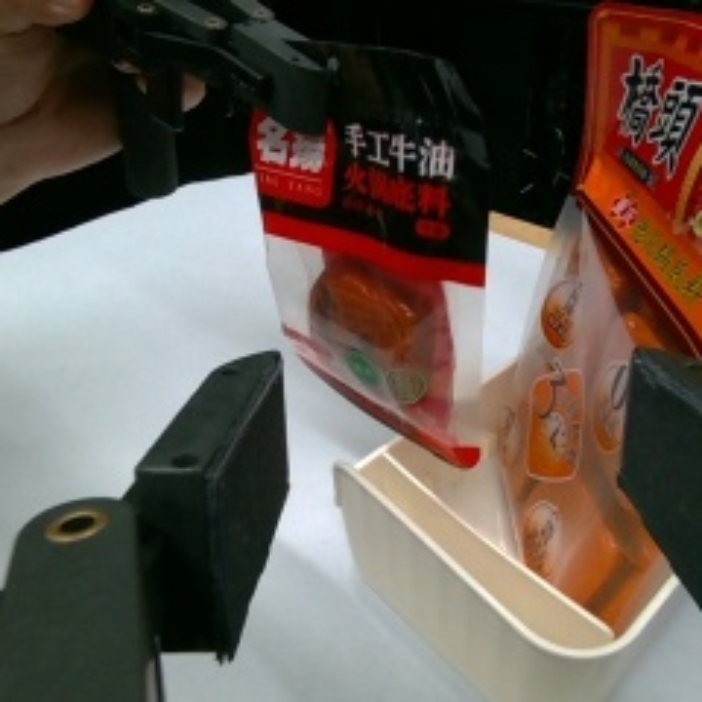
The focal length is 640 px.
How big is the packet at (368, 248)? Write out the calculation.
Physical span ~ 13.6 cm
Endpoints: (368, 48), (368, 410)
Span in the image = 410 - 48 = 362 px
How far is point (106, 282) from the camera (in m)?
0.55
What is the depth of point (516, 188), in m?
1.88
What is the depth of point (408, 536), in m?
0.23
